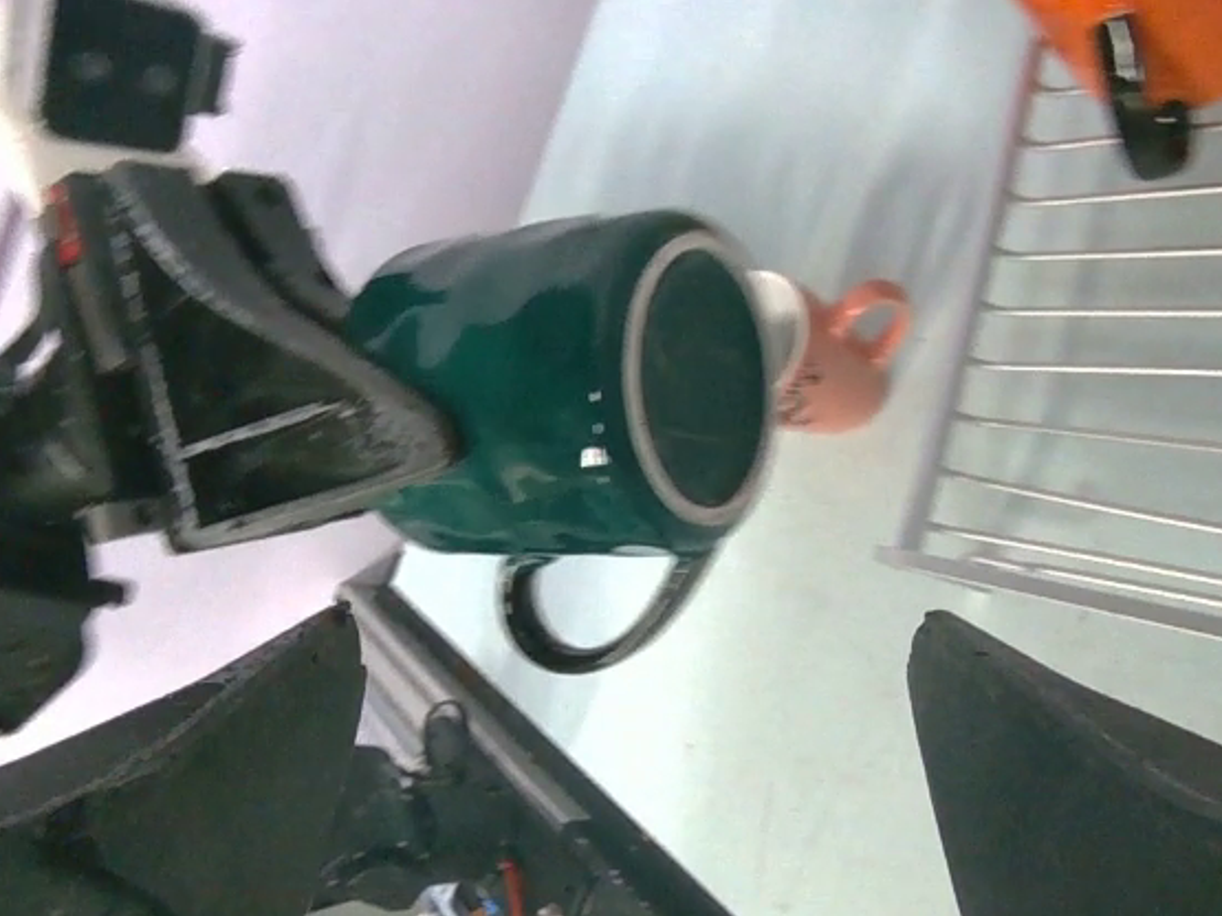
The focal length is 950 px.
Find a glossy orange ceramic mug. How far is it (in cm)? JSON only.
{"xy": [826, 364], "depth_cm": 42.7}
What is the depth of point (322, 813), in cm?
12.9
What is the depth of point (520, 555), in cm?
24.6
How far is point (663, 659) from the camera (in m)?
0.563
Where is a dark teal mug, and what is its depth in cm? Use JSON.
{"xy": [569, 331], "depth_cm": 20.3}
